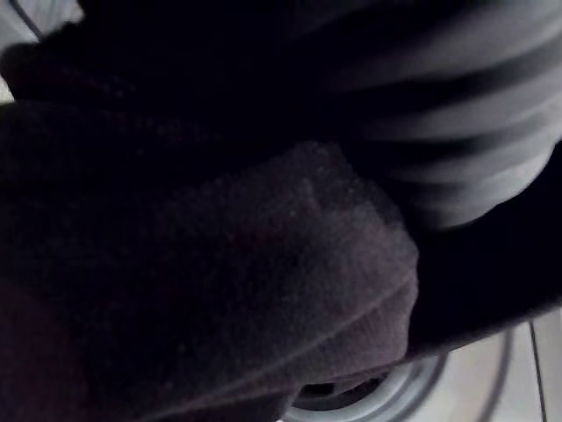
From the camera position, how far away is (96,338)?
0.183 ft

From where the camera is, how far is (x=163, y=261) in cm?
6.3

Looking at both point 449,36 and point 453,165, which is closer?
point 449,36

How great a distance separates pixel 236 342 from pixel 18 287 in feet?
0.154

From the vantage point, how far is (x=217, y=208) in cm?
6.6

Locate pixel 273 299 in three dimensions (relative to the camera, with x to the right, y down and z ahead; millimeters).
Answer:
(-4, 20, 65)

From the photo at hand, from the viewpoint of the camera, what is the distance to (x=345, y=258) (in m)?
0.069

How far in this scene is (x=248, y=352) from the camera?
6.2 centimetres

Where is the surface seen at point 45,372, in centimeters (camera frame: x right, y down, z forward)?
(-4.6, 2.9, 5.0)

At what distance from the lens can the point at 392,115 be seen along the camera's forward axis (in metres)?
0.056

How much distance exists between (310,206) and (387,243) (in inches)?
1.00

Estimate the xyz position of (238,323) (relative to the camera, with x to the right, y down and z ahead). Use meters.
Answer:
(-0.012, 0.025, 0.063)

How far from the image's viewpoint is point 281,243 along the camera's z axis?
67 millimetres

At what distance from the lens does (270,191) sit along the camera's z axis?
68 mm

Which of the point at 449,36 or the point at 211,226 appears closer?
the point at 449,36

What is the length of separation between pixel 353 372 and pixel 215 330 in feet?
0.148

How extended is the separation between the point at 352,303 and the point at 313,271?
1.4cm

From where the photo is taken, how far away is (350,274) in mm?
69

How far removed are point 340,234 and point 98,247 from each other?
5.7 centimetres
